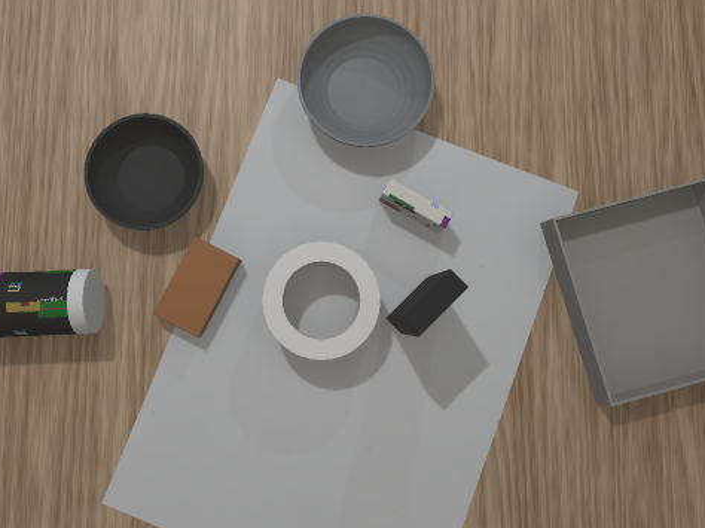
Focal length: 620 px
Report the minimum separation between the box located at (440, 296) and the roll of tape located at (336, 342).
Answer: Approximately 13 mm
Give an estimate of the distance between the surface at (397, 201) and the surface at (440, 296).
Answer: Approximately 122 mm
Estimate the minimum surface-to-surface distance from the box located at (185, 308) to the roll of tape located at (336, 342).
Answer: Approximately 36 mm
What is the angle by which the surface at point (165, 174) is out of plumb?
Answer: Approximately 90°
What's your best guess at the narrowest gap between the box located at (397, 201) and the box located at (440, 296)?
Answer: Approximately 47 mm
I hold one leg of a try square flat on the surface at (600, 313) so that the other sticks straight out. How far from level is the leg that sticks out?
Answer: Approximately 90°
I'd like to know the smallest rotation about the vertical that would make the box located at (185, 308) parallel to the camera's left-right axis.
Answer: Approximately 63°
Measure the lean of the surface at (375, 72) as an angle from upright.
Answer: Approximately 90°
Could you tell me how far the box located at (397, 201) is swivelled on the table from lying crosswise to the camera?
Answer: Approximately 29°
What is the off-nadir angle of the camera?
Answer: Approximately 6°
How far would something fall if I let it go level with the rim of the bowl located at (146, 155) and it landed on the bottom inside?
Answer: Approximately 31 mm
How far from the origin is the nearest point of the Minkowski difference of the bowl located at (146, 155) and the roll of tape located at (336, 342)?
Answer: Approximately 105 mm
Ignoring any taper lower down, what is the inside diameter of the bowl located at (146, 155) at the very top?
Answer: Approximately 114 mm
